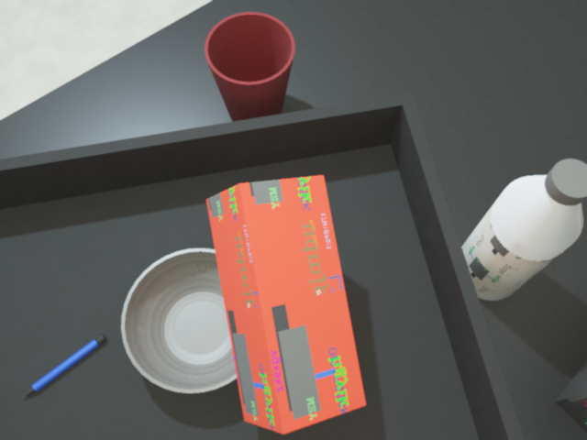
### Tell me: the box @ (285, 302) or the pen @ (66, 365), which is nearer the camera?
The box

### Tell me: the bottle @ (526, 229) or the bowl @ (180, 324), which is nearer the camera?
The bottle

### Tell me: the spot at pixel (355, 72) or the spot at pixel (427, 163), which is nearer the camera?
The spot at pixel (427, 163)

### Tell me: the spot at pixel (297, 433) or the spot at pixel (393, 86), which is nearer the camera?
The spot at pixel (297, 433)

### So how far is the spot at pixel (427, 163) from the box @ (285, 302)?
19.7 cm

